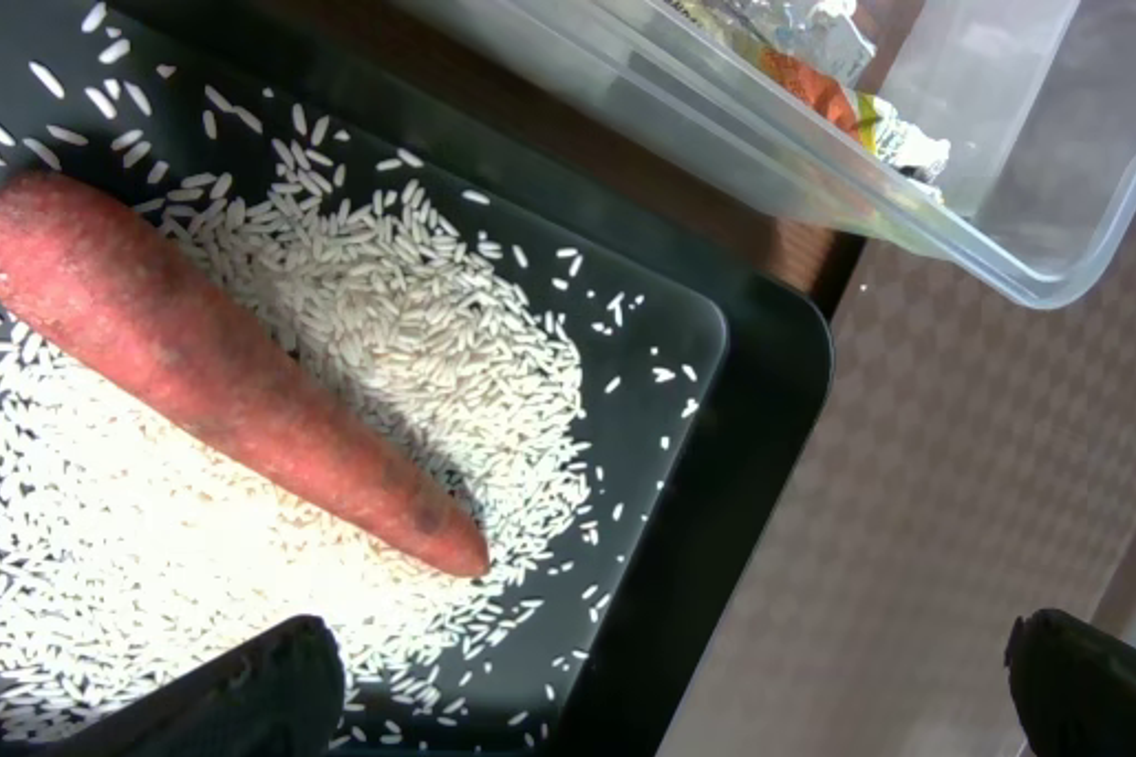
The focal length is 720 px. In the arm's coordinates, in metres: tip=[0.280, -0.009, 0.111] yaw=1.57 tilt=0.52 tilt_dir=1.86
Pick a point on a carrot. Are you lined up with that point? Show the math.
Carrot: pixel (102, 285)
Spot straight below the gripper: (454, 404)
Offset right in the picture: about -0.066 m
Offset up in the picture: about 0.040 m
Picture right, in the arm's axes = (cos(yaw), sin(yaw)) = (cos(1.57), sin(1.57)) = (0.001, 1.000)
Picture up, in the arm's axes = (-sin(yaw), cos(yaw)) = (-1.000, 0.001)
Move = offset right * picture right + offset up * picture up = -0.066 * (0.001, 1.000) + 0.040 * (-1.000, 0.001) = (-0.040, -0.066) m
Goal = tip + move = (0.280, -0.009) + (-0.040, -0.066) = (0.240, -0.075) m
Length of the move = sqrt((-0.040)^2 + (-0.066)^2) = 0.077 m
Lined up (within 0.02 m)? 0.077 >= 0.02, so no
